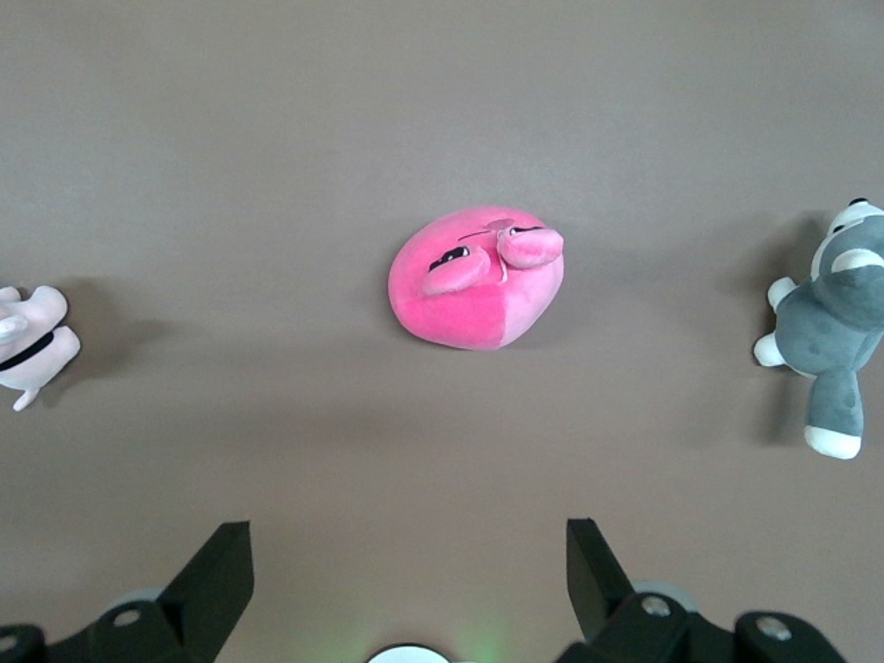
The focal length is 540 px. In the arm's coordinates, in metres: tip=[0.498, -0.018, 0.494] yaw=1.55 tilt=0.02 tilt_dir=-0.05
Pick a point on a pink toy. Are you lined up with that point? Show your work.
Pink toy: pixel (475, 283)
Spot straight below the gripper: (431, 338)
Error right in the image ≈ 0.043 m
Error up in the image ≈ 0.061 m
Image right, in the arm's axes = (cos(yaw), sin(yaw)) = (cos(1.55), sin(1.55)) = (0.021, 1.000)
Image up, in the arm's axes = (-sin(yaw), cos(yaw)) = (-1.000, 0.021)
Move = error right * image right + error up * image up = 0.043 * (0.021, 1.000) + 0.061 * (-1.000, 0.021) = (-0.060, 0.044) m
Goal = tip + move = (0.498, -0.018) + (-0.060, 0.044) = (0.438, 0.026) m
Distance to move = sqrt((-0.060)^2 + 0.044^2) = 0.074 m
Lined up (within 0.02 m)? 0.074 >= 0.02, so no
